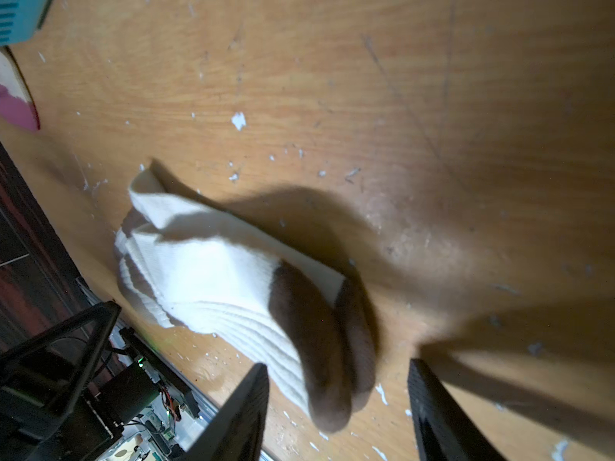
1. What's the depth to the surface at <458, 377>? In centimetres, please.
Around 8.3 centimetres
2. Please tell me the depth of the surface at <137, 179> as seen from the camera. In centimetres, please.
Around 15.2 centimetres
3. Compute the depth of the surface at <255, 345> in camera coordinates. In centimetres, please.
Around 13.2 centimetres
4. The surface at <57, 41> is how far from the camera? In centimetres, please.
Around 15.8 centimetres
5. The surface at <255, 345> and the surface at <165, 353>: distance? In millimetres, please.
Around 292 millimetres
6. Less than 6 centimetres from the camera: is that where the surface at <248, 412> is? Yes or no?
No
